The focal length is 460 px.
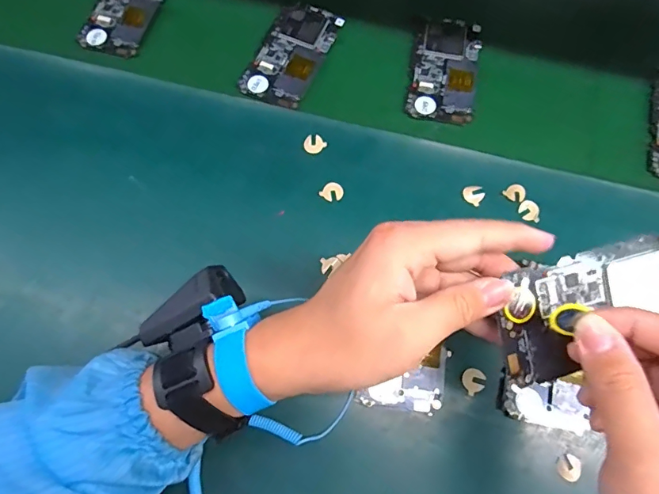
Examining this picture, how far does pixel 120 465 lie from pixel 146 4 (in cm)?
45.1

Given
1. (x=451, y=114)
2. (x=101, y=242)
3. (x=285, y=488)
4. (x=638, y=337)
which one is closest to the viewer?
(x=638, y=337)

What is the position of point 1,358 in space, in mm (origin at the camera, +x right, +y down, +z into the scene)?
(-260, 88, 361)

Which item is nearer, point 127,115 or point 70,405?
point 70,405

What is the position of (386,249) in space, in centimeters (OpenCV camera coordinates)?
(2.8, 0.1, 22.9)

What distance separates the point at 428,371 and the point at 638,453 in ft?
0.58

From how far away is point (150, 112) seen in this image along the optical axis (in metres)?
0.41

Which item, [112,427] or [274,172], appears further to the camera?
[274,172]

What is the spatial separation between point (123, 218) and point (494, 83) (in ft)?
1.22

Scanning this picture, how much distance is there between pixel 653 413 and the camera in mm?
194

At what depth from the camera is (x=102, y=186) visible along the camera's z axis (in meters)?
0.41

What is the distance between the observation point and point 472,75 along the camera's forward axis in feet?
1.48

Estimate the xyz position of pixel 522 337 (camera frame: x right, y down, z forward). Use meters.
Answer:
(0.111, 0.052, 0.261)

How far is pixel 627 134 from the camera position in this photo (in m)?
0.43

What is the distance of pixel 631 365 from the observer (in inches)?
8.13

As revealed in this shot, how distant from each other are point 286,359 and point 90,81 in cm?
34.8

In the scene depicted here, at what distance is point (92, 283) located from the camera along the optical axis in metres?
0.39

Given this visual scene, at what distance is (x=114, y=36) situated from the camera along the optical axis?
46.9cm

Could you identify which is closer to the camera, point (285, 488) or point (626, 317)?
point (626, 317)

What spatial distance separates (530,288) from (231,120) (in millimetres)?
292

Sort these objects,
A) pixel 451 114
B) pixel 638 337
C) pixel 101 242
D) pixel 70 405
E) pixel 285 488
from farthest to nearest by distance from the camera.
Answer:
pixel 451 114, pixel 101 242, pixel 285 488, pixel 70 405, pixel 638 337

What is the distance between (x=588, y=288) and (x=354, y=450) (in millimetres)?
199

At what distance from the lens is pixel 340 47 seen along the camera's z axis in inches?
18.31
